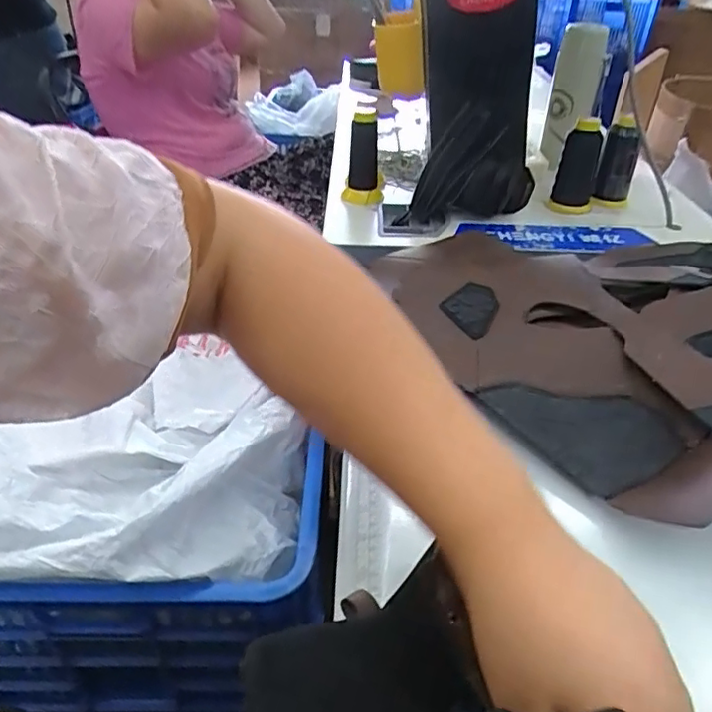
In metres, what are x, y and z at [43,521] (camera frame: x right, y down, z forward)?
(-0.288, 0.152, 0.544)

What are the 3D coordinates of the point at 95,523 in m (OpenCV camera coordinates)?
(-0.243, 0.156, 0.552)

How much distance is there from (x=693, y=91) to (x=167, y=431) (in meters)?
2.449

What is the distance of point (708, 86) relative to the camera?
2.182 m

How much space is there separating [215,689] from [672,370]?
1.818ft

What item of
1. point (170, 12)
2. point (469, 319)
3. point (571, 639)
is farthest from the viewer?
point (170, 12)

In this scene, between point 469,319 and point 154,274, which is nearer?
point 154,274

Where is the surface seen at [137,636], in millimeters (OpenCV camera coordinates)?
(-216, 278, 584)

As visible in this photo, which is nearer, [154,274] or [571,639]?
[571,639]

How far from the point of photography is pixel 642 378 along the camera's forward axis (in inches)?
18.72

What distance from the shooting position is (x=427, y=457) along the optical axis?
25.2 cm

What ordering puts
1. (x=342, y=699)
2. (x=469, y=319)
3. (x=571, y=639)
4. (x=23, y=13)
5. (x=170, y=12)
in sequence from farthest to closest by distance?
1. (x=23, y=13)
2. (x=170, y=12)
3. (x=469, y=319)
4. (x=342, y=699)
5. (x=571, y=639)

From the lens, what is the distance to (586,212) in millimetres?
799

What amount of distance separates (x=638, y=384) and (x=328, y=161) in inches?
36.67

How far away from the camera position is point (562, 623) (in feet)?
0.763

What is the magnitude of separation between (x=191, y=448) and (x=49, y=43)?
42.48 inches

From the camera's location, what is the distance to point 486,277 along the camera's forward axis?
0.606 metres

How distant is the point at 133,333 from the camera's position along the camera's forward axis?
10.09 inches

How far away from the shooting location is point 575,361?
50.4 centimetres

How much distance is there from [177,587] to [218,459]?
0.121m

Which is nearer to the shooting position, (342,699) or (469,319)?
(342,699)

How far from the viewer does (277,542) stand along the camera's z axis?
58.4 centimetres

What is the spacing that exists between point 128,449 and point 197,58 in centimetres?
75.0
